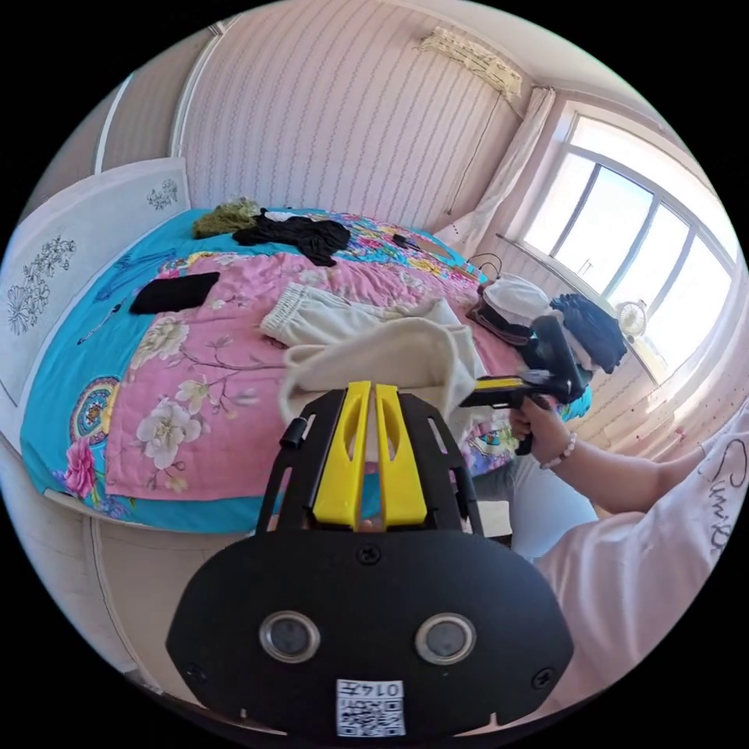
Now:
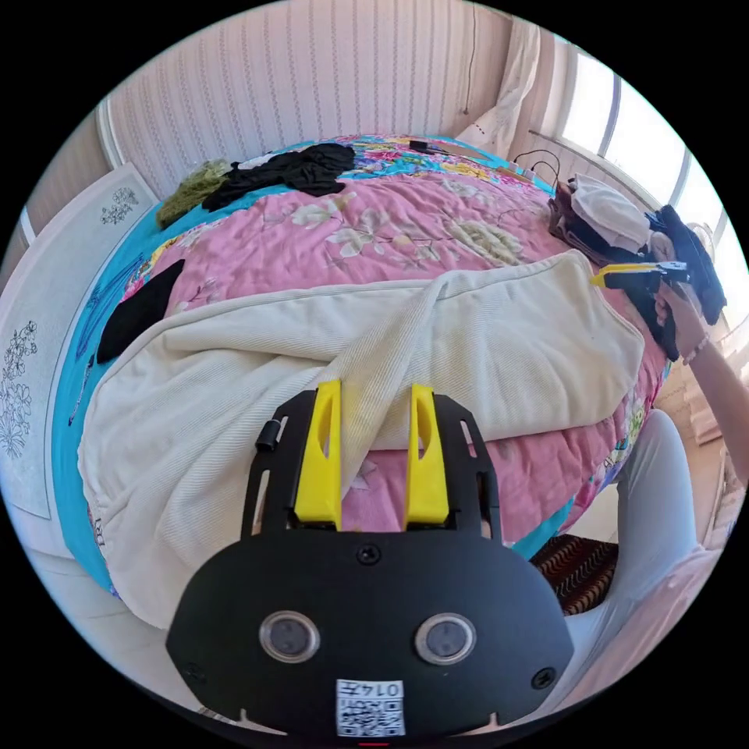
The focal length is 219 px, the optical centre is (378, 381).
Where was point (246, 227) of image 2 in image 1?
[268, 270]
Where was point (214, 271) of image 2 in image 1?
[245, 290]
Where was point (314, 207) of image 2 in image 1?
[313, 273]
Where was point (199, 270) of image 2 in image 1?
[234, 285]
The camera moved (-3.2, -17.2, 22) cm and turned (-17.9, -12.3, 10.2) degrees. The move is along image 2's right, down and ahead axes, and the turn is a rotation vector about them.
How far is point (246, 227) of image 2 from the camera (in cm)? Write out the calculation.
Match in image 1: (268, 270)
Lens distortion: too large to triangulate
Depth by eye ≈ 37.3 cm
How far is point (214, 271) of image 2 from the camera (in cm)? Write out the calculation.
Match in image 1: (245, 290)
Lens distortion: too large to triangulate
Depth by eye ≈ 31.2 cm
